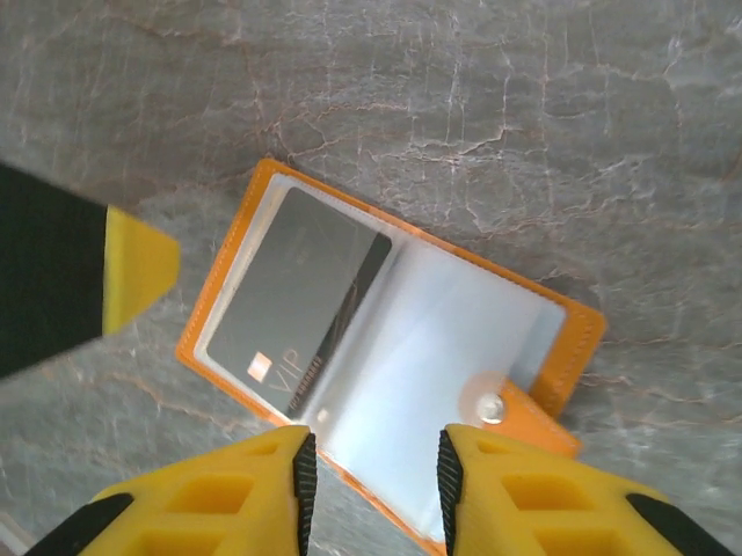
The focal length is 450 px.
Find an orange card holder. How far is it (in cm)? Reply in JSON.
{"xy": [346, 323], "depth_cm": 18.4}
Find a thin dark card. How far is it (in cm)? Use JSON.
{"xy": [315, 265], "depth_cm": 19.0}
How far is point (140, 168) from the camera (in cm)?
23.8
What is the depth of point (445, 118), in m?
0.186
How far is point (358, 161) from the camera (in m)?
0.198
